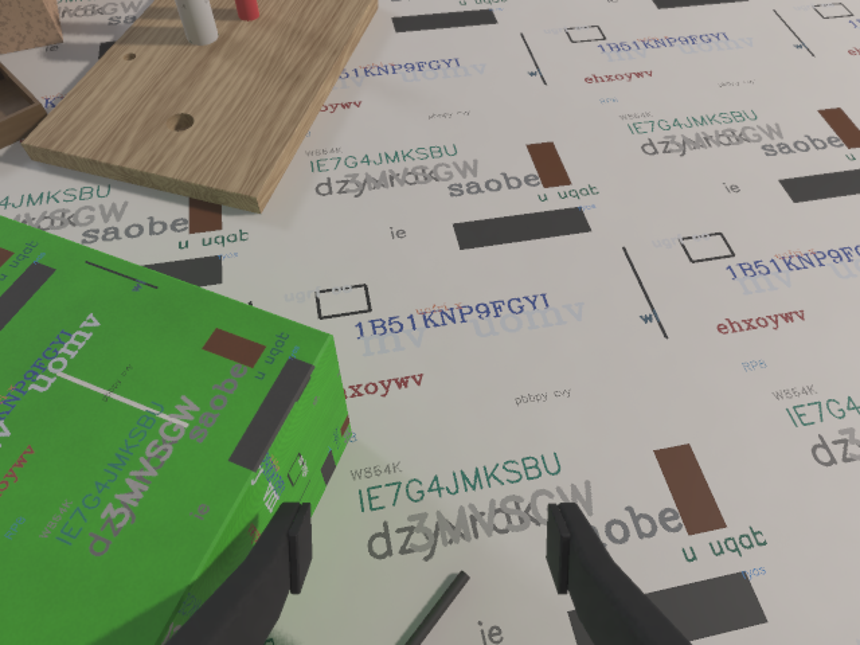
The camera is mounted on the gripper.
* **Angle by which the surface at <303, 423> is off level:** 90 degrees
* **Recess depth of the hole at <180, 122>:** 9 mm
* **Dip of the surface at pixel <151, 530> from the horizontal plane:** 0 degrees
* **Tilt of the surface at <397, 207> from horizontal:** 0 degrees
